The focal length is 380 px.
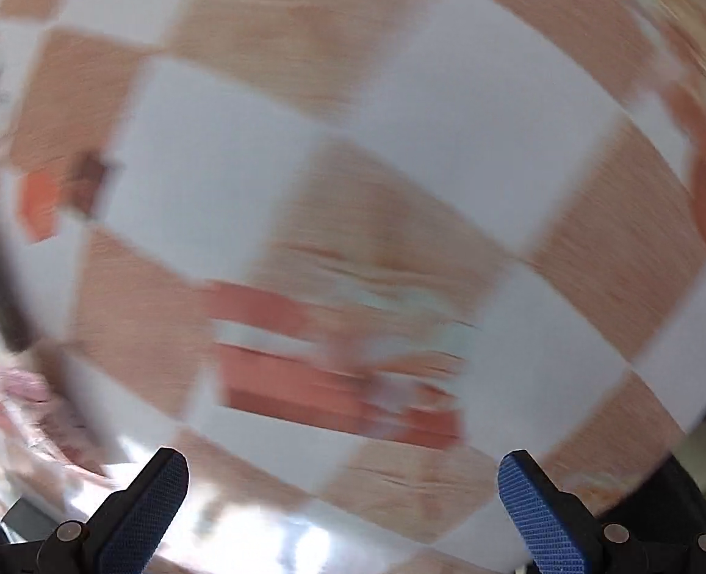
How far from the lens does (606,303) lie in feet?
0.401

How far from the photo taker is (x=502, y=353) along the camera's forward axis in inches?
5.28

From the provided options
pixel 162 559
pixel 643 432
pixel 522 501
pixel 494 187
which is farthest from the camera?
pixel 162 559

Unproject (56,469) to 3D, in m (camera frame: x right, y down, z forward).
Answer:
(-0.242, 0.138, 0.208)

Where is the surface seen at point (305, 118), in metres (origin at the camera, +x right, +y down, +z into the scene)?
(-0.015, -0.054, 0.112)

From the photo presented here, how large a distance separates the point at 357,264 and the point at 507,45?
0.092 m

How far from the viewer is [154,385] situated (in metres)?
0.158

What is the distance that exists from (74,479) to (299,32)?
32.2cm

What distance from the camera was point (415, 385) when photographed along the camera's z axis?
0.143 metres

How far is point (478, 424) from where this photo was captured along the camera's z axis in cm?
14.7

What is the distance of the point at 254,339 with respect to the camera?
0.143 metres

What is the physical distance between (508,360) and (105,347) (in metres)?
0.181

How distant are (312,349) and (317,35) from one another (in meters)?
0.113

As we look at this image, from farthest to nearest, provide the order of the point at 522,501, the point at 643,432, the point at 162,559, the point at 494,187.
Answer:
the point at 162,559, the point at 643,432, the point at 494,187, the point at 522,501

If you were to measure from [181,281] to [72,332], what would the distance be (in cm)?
8.1

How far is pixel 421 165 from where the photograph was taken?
11.4 centimetres

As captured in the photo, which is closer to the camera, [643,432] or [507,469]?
[507,469]

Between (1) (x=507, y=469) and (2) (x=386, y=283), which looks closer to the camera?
(1) (x=507, y=469)

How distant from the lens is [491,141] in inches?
4.27

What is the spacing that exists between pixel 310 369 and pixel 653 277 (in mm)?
145

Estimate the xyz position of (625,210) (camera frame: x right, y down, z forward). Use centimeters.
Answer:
(9.8, -3.2, 10.9)

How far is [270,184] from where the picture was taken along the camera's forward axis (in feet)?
0.397
